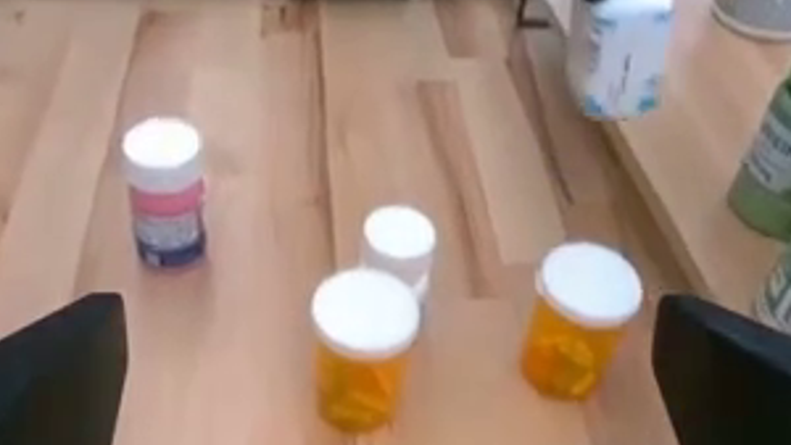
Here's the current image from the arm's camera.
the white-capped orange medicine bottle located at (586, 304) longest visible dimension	7 cm
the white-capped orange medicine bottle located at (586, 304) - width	4 cm
